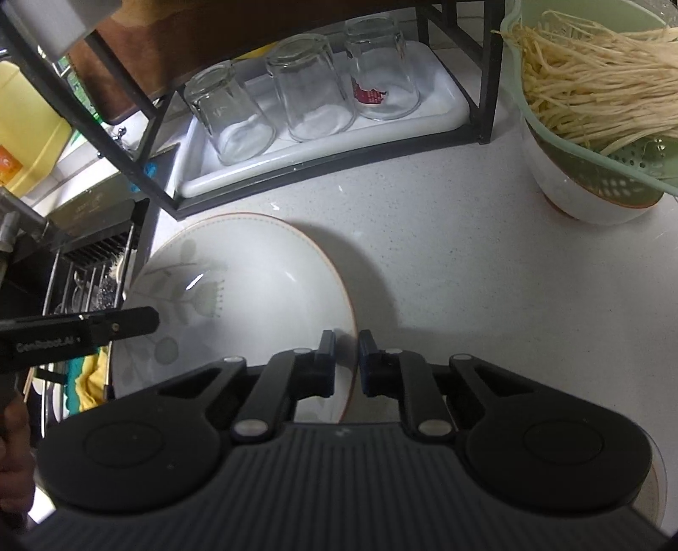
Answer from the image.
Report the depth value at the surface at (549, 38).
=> about 116mm
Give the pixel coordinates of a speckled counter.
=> (445, 263)
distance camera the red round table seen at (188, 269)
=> not in view
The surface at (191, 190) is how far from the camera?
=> about 255mm
